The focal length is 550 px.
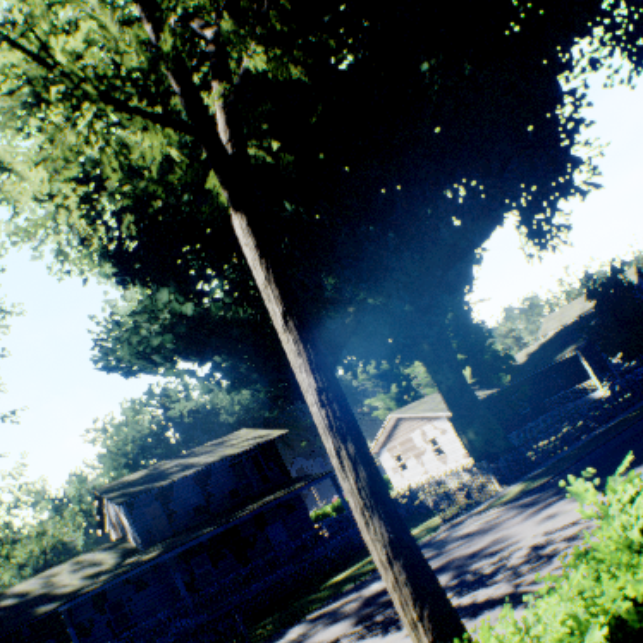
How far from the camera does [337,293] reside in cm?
2511

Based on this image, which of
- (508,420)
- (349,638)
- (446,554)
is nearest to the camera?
(349,638)

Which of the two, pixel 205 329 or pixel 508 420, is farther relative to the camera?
pixel 508 420

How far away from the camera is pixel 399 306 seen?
77.3 feet

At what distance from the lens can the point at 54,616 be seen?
25.6 metres

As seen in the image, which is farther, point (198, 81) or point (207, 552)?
point (207, 552)

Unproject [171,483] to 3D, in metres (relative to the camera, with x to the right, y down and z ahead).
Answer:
(-8.67, 9.35, 30.21)

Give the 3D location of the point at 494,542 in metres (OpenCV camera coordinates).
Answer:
(5.52, 7.13, 17.48)

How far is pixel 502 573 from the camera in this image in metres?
14.0

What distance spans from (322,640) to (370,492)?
32.7 ft

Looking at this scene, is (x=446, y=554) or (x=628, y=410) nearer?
(x=446, y=554)

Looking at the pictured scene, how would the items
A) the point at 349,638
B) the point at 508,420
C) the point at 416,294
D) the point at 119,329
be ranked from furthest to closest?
the point at 508,420
the point at 119,329
the point at 416,294
the point at 349,638

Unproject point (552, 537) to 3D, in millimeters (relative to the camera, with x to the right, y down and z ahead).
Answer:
(6336, 5982, 15130)

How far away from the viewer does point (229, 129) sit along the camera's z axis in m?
10.9

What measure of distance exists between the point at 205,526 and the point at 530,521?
55.8 feet

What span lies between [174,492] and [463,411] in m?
17.1

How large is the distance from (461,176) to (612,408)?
16.4 metres

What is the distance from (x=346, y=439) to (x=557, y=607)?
13.0 feet

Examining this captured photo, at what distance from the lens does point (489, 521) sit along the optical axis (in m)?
20.8

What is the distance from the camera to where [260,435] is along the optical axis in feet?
117

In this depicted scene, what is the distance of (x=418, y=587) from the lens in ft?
25.6

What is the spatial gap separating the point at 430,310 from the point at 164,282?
46.8 ft

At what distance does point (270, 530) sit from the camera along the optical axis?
107ft
